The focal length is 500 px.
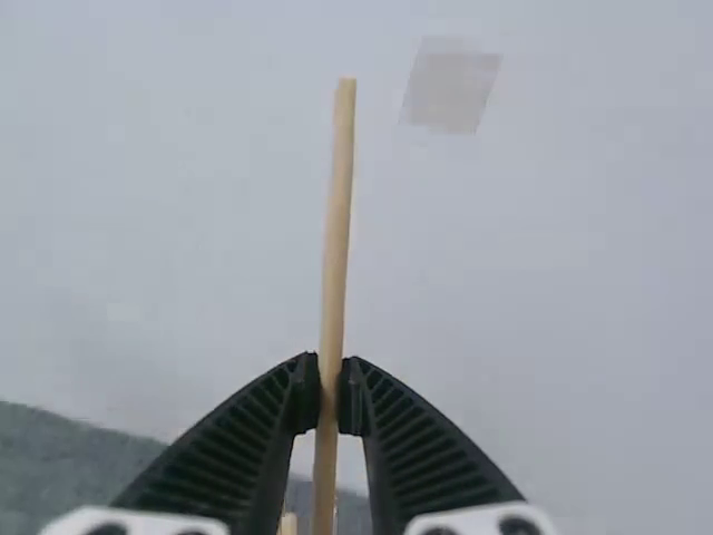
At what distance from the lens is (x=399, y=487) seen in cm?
8.4

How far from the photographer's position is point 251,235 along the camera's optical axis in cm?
42.1

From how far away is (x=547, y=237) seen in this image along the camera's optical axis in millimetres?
391

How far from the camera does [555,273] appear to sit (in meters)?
0.398

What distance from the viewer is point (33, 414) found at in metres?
0.486

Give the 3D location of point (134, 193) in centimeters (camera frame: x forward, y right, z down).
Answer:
(42.4, -19.6, -6.3)

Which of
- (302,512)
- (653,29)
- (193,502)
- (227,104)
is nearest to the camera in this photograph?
(193,502)

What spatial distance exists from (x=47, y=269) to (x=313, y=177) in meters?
0.259

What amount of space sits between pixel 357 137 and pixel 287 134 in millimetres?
55

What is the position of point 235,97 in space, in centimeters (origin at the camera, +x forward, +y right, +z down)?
(39.5, -10.3, -13.4)

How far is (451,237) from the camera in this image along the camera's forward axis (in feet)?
1.313

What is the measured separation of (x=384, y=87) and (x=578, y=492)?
0.384 m

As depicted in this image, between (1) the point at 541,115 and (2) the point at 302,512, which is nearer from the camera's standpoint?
(1) the point at 541,115

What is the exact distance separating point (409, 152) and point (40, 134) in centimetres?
30.8

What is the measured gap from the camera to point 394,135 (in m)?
0.385

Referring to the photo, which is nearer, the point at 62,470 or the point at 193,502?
the point at 193,502

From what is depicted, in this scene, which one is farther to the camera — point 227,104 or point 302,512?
point 302,512

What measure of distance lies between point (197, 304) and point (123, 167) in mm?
130

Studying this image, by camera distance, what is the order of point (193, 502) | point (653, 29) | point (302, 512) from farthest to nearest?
point (302, 512) > point (653, 29) > point (193, 502)

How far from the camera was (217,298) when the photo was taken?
43.9 centimetres

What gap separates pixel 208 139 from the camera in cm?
40.5

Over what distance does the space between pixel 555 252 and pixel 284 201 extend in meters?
0.219

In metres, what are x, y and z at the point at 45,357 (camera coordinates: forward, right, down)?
(0.475, -0.303, 0.084)
